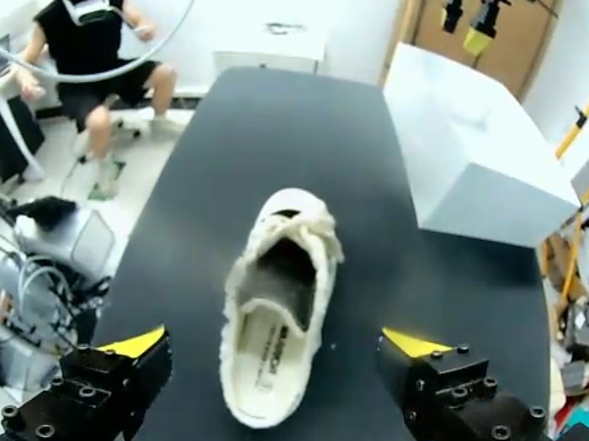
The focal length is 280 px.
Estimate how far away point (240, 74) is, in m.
0.567
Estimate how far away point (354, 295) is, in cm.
31.5
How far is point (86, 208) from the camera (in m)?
0.870
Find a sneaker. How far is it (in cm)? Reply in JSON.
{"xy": [277, 307], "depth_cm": 22.3}
